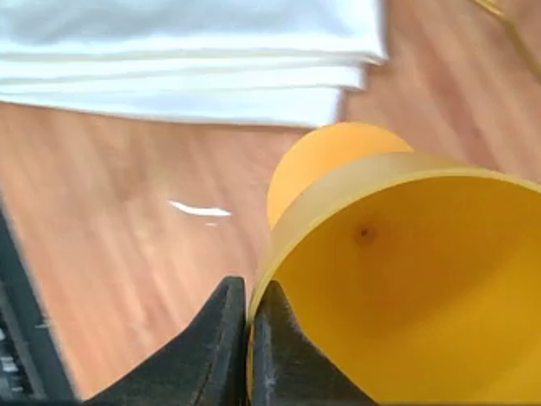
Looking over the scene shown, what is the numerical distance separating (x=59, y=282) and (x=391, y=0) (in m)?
0.255

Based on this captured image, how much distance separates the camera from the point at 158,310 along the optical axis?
36.5 centimetres

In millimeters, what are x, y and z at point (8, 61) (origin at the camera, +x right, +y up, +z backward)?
(-154, 83, -374)

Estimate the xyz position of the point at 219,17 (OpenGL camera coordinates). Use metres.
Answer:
(-0.029, 0.104, -0.357)

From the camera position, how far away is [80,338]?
37.0 cm

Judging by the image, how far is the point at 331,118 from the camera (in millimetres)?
353

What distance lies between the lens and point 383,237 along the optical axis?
0.202 metres

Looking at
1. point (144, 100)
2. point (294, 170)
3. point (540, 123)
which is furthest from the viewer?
point (144, 100)

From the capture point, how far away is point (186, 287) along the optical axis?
0.365 m

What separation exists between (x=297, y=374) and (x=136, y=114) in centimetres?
30.4

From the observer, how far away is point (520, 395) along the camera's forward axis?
155 mm

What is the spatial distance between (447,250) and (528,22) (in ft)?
0.738

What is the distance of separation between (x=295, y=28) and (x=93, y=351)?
0.216 meters

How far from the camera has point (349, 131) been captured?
276 millimetres

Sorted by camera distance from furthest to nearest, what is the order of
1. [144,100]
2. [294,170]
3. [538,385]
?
[144,100], [294,170], [538,385]

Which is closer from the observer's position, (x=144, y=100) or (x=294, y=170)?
(x=294, y=170)

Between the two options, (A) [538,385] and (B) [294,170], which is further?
(B) [294,170]

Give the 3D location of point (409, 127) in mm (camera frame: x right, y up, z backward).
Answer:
(79, 42, -357)

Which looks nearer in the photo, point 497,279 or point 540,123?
point 497,279

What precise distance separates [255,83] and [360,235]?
175 mm

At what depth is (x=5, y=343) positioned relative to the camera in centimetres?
37.8

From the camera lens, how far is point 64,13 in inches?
14.64

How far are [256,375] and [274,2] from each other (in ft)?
0.973
